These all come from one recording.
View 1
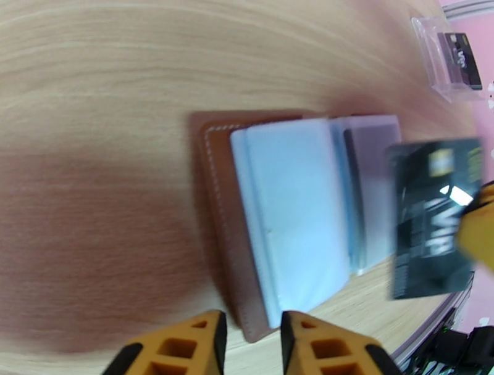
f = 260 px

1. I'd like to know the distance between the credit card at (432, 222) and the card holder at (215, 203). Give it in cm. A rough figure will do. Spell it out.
Ten centimetres
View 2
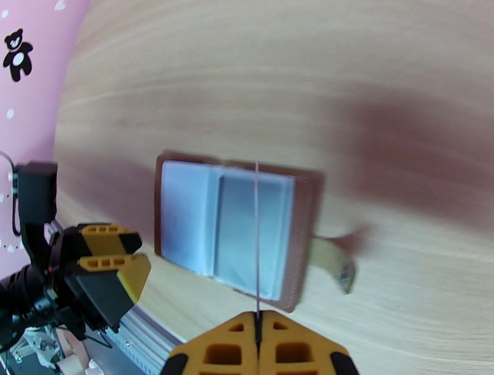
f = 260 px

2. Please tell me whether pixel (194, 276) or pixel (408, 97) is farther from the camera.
Pixel (194, 276)
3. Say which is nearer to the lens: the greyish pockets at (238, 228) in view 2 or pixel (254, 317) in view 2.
Pixel (254, 317) in view 2
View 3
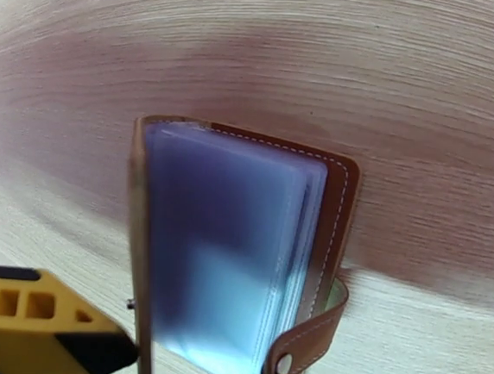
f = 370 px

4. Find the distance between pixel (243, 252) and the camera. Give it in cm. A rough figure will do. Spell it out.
Eleven centimetres
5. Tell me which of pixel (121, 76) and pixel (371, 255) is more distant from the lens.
Pixel (121, 76)
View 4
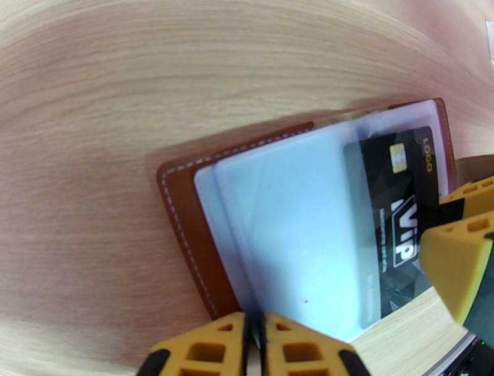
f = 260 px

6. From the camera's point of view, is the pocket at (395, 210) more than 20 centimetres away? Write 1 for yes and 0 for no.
0
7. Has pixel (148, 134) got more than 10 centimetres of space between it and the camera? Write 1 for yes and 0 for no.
0
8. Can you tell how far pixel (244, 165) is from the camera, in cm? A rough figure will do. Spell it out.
Eight centimetres
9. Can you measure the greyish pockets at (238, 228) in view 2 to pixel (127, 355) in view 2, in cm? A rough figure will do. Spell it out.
Thirty-eight centimetres
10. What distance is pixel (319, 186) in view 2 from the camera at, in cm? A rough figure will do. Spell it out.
Seventeen centimetres
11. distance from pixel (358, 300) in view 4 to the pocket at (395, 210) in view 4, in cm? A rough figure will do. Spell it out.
Four centimetres
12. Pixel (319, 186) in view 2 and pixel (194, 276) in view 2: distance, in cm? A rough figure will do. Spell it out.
Fifteen centimetres
